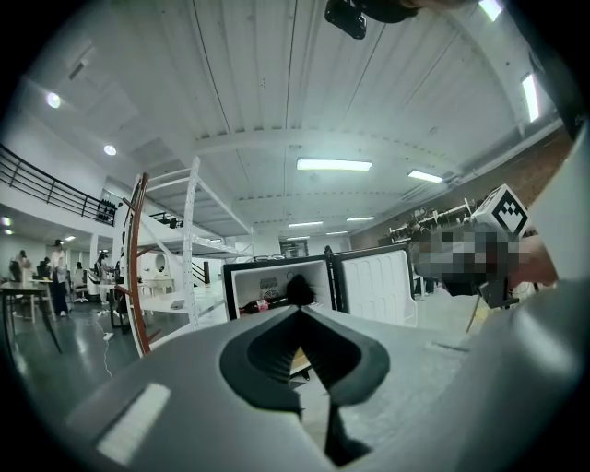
Tell me whether the fridge at (277,287) is closer to the camera than the point at (379,233). Answer yes or no.
yes
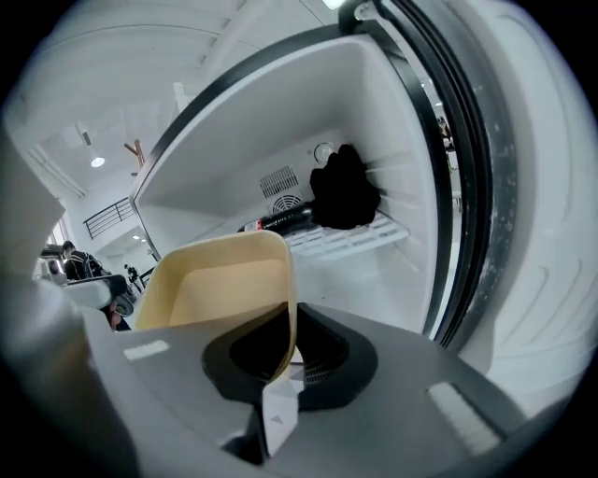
Tell me whether the cola bottle at (279,221) is closer to the camera than the point at (325,232). Answer yes or no.
no
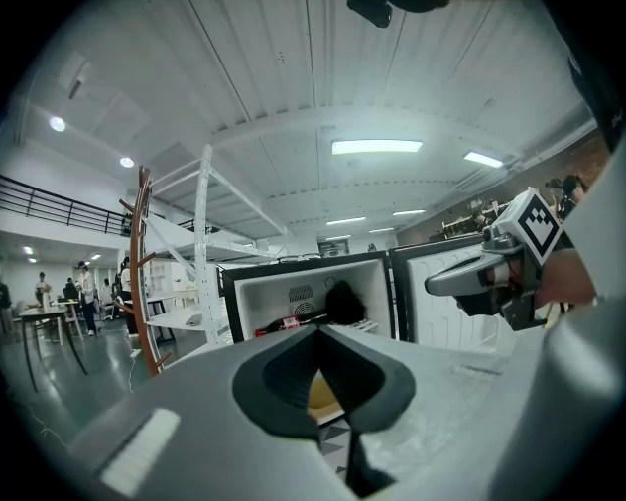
Tell me whether the point at (438,321) is closer to the camera than the point at (265,248). Answer yes or no.
yes
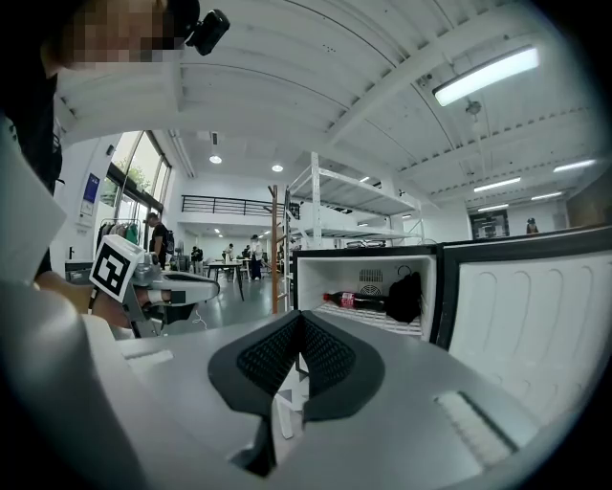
Tell me whether the point at (372,206) is closer to the camera than the point at (360,293). Answer yes or no.
no
